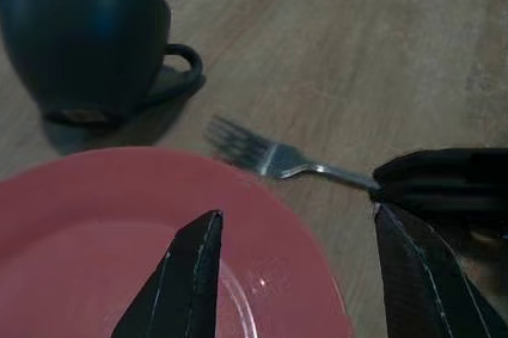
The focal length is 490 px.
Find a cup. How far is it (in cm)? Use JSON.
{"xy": [85, 30], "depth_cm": 23.4}
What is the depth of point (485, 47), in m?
0.32
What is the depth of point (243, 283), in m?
0.21
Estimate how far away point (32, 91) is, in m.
0.24
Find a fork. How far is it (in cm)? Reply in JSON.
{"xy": [242, 147], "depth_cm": 27.0}
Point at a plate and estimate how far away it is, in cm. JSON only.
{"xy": [0, 311], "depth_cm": 20.7}
